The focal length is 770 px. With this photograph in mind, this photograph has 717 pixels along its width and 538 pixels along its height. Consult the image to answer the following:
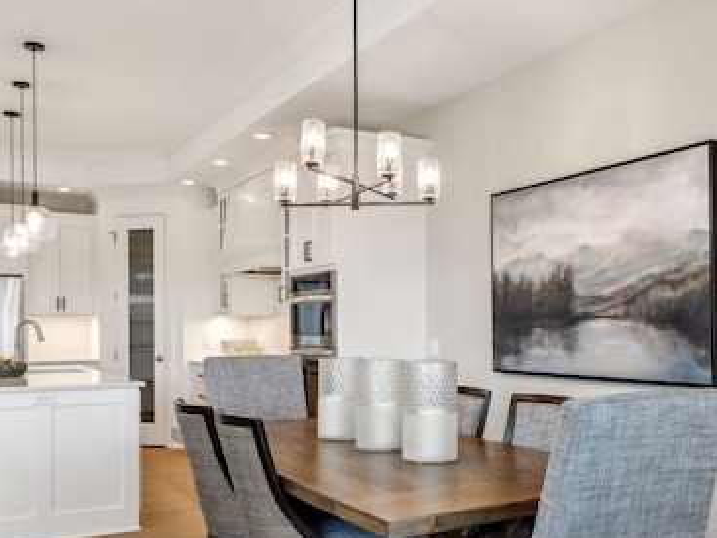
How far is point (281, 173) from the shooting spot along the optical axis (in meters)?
3.21

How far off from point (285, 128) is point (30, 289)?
12.2ft

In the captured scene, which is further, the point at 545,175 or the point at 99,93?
the point at 99,93

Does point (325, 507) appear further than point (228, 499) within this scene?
No

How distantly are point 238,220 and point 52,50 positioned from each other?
2258 millimetres

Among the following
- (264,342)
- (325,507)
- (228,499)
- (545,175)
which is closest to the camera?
(325,507)

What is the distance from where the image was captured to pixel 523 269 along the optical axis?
403 centimetres

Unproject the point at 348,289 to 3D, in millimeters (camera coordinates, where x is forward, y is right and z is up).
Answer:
(4852, -58, -133)

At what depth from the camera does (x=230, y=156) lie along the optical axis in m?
6.17

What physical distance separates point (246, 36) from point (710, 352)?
2.95 m

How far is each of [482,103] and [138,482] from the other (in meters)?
2.96

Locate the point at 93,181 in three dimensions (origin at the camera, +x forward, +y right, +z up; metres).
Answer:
(7.54, -2.49, 0.81)

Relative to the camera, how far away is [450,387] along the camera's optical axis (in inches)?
96.6

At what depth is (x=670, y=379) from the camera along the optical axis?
3.15 m

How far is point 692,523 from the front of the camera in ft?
5.69

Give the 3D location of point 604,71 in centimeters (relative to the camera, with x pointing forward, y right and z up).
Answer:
(365, 116, 93)

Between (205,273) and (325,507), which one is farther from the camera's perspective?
(205,273)

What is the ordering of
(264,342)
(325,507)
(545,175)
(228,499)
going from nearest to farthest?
(325,507)
(228,499)
(545,175)
(264,342)

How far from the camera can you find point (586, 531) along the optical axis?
1.58 meters

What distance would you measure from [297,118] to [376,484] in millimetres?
3351

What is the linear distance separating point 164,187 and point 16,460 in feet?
12.2

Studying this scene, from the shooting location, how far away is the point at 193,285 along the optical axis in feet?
24.5

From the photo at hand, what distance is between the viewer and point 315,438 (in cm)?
299
